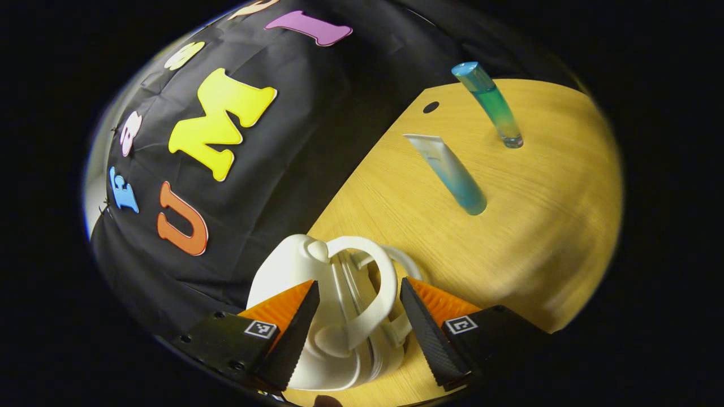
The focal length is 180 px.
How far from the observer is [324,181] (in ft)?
1.62

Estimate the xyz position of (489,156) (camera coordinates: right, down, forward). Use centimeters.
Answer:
(19.0, -8.3, 20.5)

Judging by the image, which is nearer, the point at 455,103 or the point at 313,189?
the point at 455,103

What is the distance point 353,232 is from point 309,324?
27.4 cm

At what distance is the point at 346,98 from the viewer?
0.40 m

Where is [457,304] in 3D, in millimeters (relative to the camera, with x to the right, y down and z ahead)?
(60, 70, 83)

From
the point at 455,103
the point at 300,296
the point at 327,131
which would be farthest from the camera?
the point at 327,131

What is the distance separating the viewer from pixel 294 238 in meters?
0.20

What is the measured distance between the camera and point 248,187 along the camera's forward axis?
1.448ft

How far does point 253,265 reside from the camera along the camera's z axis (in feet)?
1.81

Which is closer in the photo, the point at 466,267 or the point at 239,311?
the point at 466,267

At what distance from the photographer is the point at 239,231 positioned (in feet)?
1.60

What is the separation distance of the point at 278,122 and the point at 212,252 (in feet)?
1.91

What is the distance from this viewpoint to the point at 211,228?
45.9 cm

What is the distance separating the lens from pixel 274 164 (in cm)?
43.3

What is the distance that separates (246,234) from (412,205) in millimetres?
520

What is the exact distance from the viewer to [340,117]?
1.386ft

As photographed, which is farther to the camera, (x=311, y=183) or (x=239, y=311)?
(x=239, y=311)

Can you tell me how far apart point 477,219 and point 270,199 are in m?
0.50

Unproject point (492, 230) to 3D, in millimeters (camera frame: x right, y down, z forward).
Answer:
(148, 31, 159)

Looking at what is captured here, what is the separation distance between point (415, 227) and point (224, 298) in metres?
0.95

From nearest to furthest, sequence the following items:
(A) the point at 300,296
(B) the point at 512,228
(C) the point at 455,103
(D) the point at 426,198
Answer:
(A) the point at 300,296
(B) the point at 512,228
(D) the point at 426,198
(C) the point at 455,103

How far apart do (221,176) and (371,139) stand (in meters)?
0.46
